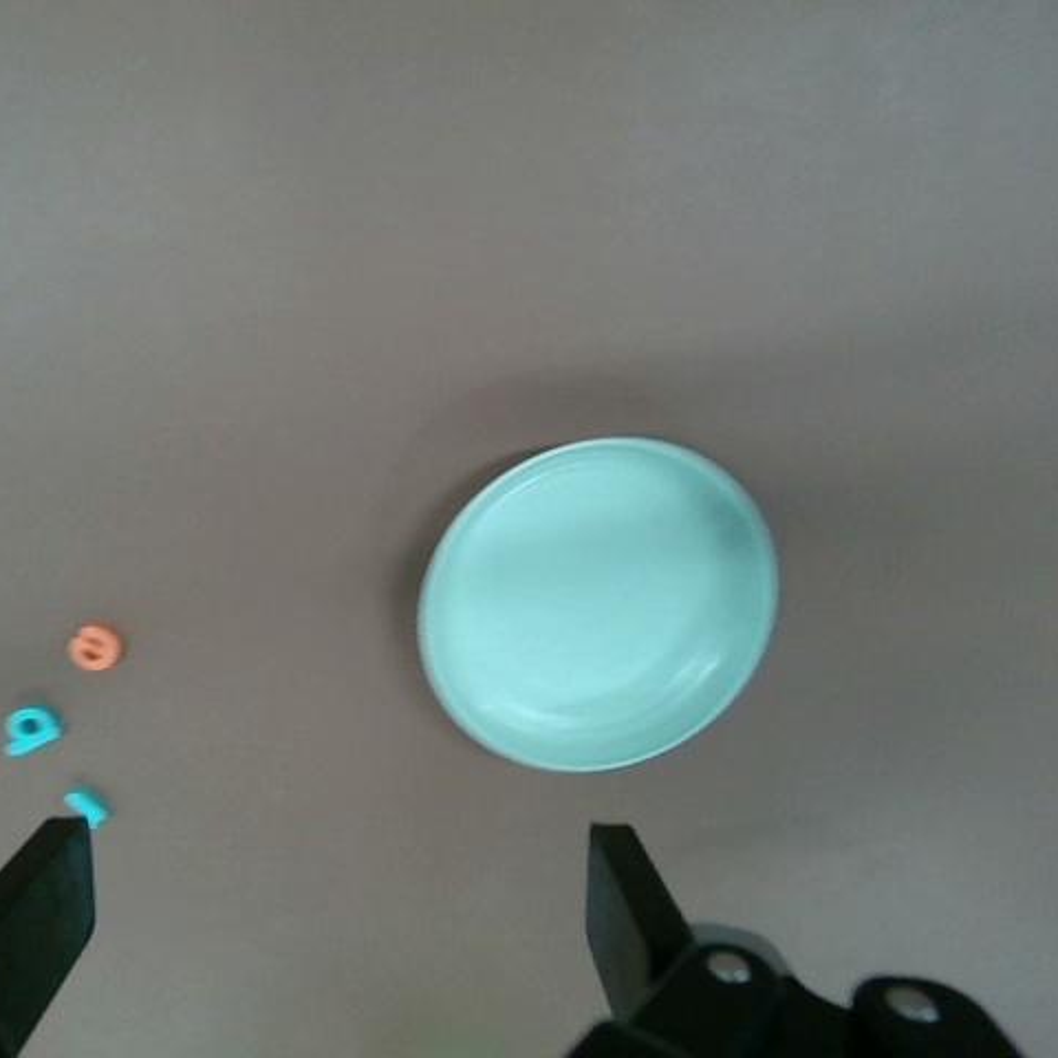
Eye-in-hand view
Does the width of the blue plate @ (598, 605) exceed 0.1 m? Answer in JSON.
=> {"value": true}
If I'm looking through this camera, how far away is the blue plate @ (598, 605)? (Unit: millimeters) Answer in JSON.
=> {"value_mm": 492}
